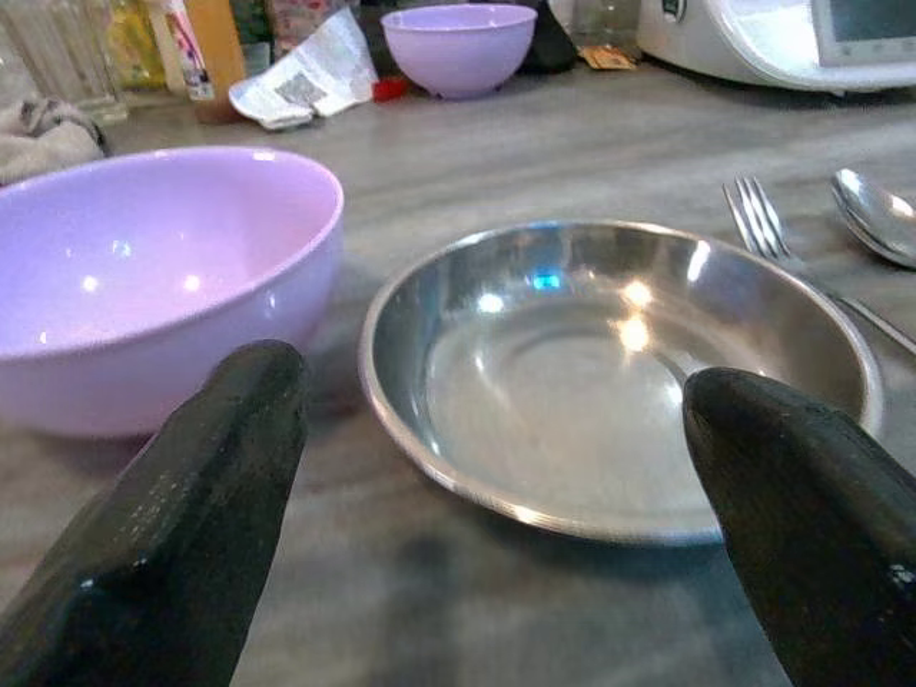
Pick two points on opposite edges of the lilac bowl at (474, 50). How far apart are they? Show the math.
Actual size ≈ 11.8 cm
Opposite edges: (392, 54), (528, 48)
Size in the image = √((528 - 392)² + (54 - 48)²) = 136 px
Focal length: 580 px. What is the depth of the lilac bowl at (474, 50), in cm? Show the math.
Depth = focal length · actual size / size in the image = 580 · 11.8 / 136 = 50.3 cm
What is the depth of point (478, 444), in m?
0.184
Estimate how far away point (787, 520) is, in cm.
7.2
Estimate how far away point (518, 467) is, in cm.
17.7
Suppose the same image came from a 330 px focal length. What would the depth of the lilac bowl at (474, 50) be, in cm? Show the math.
Depth = focal length · actual size / size in the image = 330 · 11.8 / 136 = 28.6 cm
